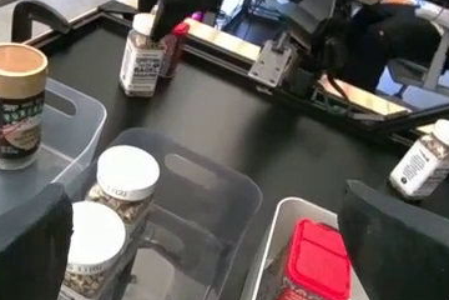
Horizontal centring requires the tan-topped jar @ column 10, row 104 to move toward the right.
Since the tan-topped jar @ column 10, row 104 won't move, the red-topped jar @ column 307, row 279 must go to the left in the image to meet it.
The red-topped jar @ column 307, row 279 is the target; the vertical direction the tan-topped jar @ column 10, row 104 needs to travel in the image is down.
